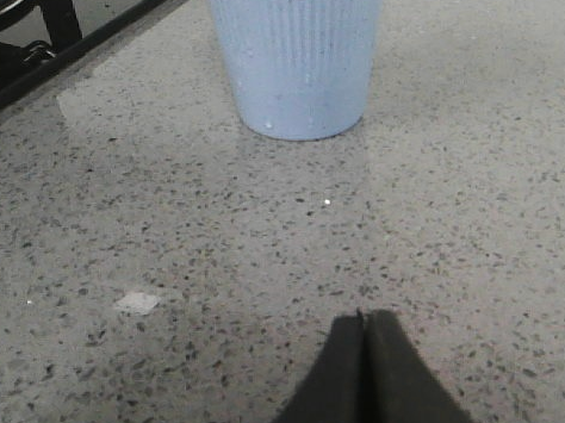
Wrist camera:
[INFO] wrist-cam end effector alignment to the pale blue ribbed cup at x=293, y=28 (metres): 0.03 to the left, then 0.05 up
[INFO] the pale blue ribbed cup at x=293, y=28 approach depth from the gripper tips (metres): 0.12
